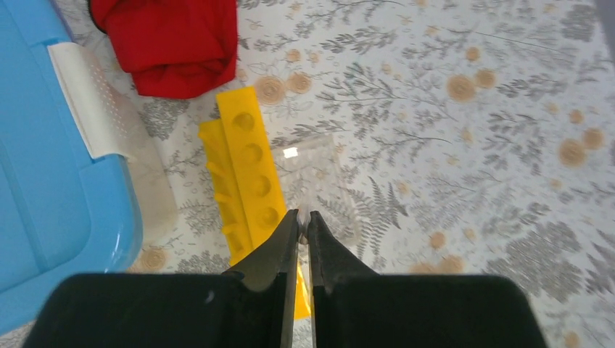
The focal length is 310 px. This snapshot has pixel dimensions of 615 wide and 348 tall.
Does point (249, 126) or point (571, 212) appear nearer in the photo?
point (249, 126)

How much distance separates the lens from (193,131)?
0.389 metres

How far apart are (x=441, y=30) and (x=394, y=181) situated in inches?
8.94

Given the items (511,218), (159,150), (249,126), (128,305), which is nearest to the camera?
(128,305)

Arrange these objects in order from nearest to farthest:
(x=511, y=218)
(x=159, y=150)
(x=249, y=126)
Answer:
(x=249, y=126) → (x=159, y=150) → (x=511, y=218)

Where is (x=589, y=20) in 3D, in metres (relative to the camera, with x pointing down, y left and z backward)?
(-0.234, -0.418, -0.461)

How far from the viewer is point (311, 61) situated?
0.413 m

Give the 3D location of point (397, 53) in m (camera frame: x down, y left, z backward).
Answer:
(-0.171, -0.121, -0.426)

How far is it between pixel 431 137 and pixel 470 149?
56 millimetres

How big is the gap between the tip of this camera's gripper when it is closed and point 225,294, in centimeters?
11.7

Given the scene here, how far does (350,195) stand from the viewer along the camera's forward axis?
15.72 inches

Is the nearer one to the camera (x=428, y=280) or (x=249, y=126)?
(x=428, y=280)

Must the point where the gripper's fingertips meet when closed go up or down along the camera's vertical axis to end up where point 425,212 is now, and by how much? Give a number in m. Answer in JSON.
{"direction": "down", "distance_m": 0.026}

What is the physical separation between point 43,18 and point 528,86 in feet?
1.780

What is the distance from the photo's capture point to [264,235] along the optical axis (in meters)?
0.296

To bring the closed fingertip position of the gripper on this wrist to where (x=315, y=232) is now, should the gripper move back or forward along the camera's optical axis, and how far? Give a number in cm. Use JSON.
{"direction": "back", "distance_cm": 3.7}

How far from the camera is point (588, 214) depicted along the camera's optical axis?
0.427m

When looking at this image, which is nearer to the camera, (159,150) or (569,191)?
(159,150)

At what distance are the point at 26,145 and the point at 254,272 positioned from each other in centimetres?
21.1

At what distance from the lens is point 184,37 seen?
13.70 inches

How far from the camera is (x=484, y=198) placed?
416 mm

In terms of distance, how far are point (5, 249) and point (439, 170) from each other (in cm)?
42.7

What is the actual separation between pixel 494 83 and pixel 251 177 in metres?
0.369

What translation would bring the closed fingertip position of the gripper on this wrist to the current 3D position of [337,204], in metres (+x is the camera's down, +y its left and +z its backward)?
(0.016, -0.038, -0.247)

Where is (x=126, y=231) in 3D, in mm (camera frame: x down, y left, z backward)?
(34, 115, -195)

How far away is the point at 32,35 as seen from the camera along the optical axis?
20.1 cm

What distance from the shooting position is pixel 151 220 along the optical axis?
31.6cm
